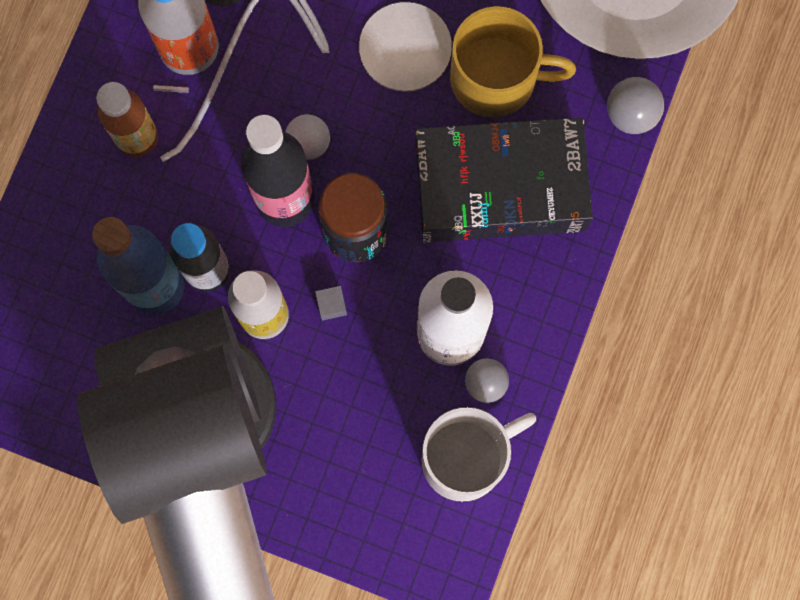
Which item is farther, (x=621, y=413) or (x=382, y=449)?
(x=621, y=413)

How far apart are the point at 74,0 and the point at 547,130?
119.8 cm

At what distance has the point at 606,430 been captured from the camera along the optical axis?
7.450 feet

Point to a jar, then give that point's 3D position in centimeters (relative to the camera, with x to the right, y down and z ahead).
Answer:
(354,217), at (-4.2, -7.7, 137.9)

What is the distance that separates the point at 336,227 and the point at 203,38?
248 millimetres

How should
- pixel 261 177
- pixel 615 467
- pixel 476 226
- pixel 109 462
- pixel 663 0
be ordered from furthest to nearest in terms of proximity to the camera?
pixel 615 467 → pixel 663 0 → pixel 476 226 → pixel 261 177 → pixel 109 462

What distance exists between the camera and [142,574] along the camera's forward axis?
223.3 centimetres

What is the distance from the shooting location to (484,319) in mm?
1326

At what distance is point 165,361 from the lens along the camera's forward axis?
1.19 metres

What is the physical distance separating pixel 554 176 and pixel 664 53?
0.19 m

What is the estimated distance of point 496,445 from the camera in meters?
1.46

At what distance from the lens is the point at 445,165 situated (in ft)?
4.76

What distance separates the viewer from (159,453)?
1078 millimetres

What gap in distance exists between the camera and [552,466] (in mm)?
2261

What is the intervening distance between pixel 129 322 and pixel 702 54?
1.24 meters

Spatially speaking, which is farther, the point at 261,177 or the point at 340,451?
the point at 340,451

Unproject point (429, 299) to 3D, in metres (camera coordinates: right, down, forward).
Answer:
(0.026, 0.000, 1.321)

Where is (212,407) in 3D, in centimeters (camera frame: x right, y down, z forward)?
(-13.6, 7.8, 108.1)
